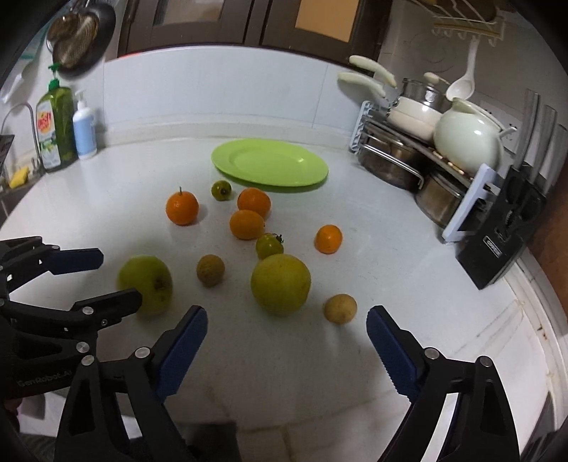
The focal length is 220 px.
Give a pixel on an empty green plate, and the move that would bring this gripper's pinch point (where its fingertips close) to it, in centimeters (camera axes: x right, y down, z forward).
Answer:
[270, 162], offset (-3.6, -19.6, 28.0)

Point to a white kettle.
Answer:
(465,142)

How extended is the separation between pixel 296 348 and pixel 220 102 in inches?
21.74

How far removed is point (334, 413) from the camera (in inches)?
5.00

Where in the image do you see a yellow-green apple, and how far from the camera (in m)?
[280, 284], 0.161 m

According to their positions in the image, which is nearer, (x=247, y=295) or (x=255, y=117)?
(x=247, y=295)

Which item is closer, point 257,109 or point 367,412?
point 367,412

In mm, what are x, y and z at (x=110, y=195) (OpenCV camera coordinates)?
(-282, -77, 259)

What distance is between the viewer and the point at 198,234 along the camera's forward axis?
0.239 meters

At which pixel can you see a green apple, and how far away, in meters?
(146, 284), 0.136 meters

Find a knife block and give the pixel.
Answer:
(502, 224)

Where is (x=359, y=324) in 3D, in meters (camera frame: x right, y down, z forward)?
(0.069, 0.078, 0.193)

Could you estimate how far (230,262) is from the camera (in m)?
0.219

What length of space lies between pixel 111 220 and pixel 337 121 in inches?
23.49

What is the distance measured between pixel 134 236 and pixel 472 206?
528 millimetres

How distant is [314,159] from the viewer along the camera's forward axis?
0.434 m

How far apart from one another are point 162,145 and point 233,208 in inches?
12.99

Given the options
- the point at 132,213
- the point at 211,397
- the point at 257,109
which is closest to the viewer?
the point at 211,397

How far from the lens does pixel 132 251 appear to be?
199 mm

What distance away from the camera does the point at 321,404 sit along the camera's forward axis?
0.434 feet

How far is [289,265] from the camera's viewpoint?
0.552ft

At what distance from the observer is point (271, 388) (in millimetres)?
137
